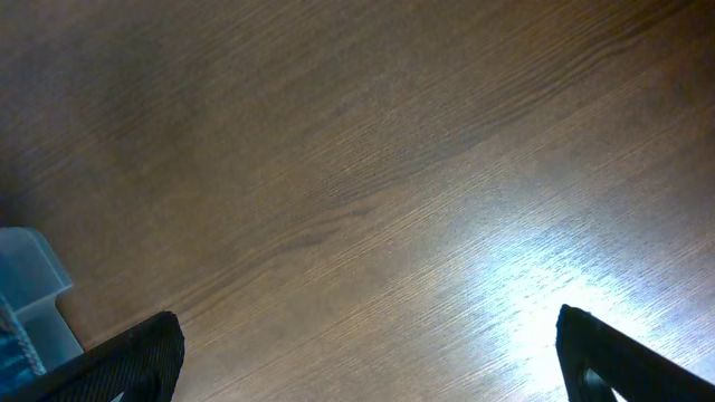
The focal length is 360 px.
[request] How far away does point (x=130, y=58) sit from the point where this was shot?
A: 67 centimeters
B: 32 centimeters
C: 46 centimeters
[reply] B: 32 centimeters
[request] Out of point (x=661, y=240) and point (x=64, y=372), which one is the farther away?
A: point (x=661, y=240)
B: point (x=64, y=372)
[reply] A: point (x=661, y=240)
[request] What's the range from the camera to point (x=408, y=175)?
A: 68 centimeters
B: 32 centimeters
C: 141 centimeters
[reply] B: 32 centimeters
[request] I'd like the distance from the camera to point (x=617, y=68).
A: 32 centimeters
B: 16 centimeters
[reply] A: 32 centimeters
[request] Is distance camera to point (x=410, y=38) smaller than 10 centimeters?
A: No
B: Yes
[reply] A: No
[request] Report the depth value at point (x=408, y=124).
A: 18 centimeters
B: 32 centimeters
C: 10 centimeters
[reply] B: 32 centimeters
